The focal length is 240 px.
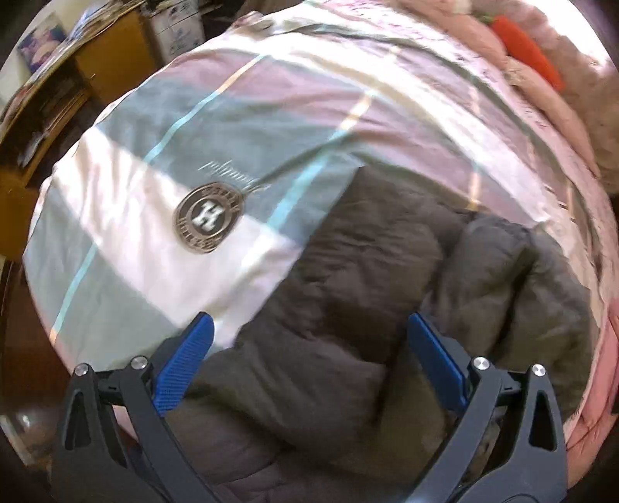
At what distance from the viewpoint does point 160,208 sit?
25.6 centimetres

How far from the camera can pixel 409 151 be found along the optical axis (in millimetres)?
302

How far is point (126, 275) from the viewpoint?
0.225 meters

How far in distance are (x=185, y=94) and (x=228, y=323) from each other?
0.377 metres

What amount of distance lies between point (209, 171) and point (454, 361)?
0.309m

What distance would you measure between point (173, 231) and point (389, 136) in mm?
319

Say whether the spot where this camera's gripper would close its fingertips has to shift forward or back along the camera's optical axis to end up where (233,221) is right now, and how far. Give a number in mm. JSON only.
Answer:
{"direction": "forward", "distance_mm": 129}

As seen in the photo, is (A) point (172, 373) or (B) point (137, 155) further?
(B) point (137, 155)

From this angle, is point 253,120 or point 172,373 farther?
point 253,120

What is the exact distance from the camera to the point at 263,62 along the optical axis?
338mm

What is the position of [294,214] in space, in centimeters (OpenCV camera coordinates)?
(-1.6, -3.7, 26.5)

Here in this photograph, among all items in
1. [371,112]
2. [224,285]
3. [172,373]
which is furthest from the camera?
[371,112]

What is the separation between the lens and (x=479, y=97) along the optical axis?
390 mm

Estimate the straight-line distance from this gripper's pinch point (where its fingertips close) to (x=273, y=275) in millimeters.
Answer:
121

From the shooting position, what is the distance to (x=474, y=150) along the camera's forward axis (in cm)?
32.8

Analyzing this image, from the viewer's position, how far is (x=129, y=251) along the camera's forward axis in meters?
0.236

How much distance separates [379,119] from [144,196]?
0.356m

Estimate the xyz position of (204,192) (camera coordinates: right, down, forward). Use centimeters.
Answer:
(-12.8, -6.8, 26.7)

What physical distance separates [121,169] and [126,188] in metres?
0.042

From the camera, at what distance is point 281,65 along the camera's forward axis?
336mm

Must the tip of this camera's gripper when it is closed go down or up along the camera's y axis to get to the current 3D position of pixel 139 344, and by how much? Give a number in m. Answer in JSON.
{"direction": "down", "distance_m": 0.077}

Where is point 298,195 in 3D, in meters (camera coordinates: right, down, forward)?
(-0.012, -0.061, 0.271)

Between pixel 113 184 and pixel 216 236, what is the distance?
20.2cm

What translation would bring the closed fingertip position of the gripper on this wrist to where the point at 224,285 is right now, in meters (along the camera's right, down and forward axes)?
(-0.088, 0.005, 0.108)

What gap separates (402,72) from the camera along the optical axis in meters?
0.361

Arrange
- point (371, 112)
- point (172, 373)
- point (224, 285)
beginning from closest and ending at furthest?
point (172, 373) → point (224, 285) → point (371, 112)
